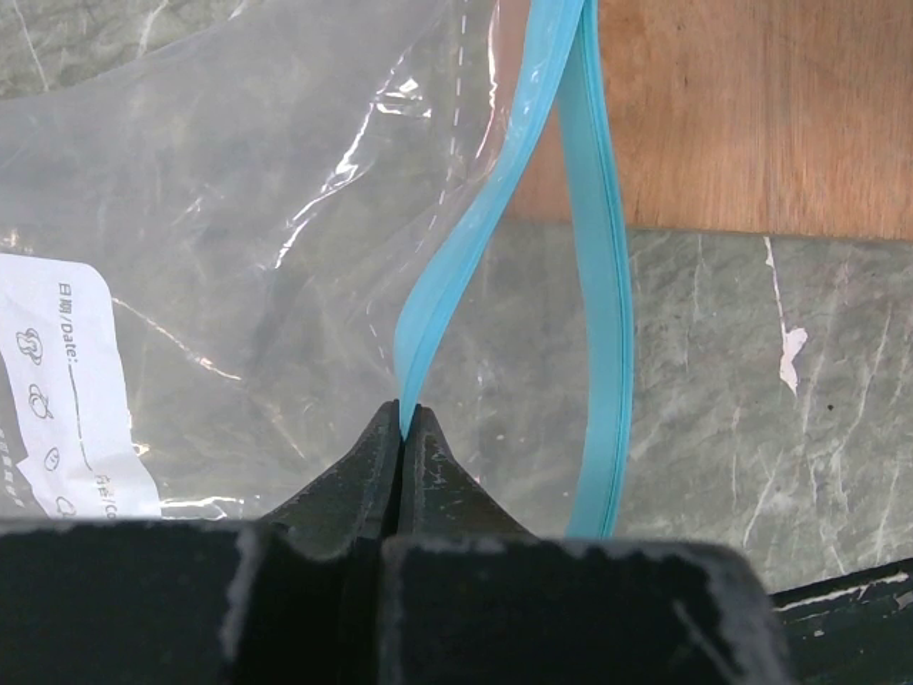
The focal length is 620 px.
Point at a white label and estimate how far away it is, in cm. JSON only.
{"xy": [83, 470], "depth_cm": 29.3}
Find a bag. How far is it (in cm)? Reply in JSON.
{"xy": [137, 243], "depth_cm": 28.4}
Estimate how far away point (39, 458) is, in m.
0.292
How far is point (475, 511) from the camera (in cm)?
8.4
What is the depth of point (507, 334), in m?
0.297
